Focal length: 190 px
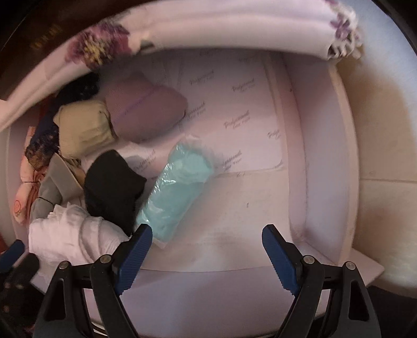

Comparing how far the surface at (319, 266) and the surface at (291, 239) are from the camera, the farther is the surface at (291, 239).
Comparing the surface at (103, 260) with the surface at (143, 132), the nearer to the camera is the surface at (103, 260).
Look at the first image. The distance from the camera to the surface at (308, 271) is 5.0 centimetres.
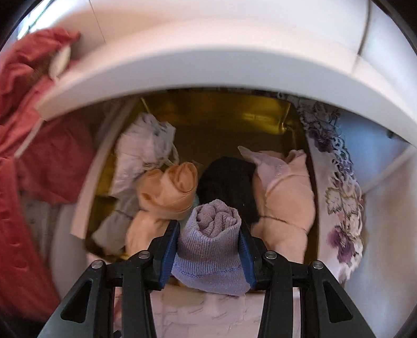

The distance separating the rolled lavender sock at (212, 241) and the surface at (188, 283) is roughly 4.2 centimetres.
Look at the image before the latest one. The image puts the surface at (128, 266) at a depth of 5.3 centimetres.
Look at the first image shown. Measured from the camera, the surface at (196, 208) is 22.9 centimetres away.
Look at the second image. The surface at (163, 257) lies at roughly 6.6 centimetres from the camera.
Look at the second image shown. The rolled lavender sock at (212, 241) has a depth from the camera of 8.5 centimetres.
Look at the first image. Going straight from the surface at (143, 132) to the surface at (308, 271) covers 22.8 centimetres.
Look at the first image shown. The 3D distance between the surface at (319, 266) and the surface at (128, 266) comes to 8.0 centimetres.
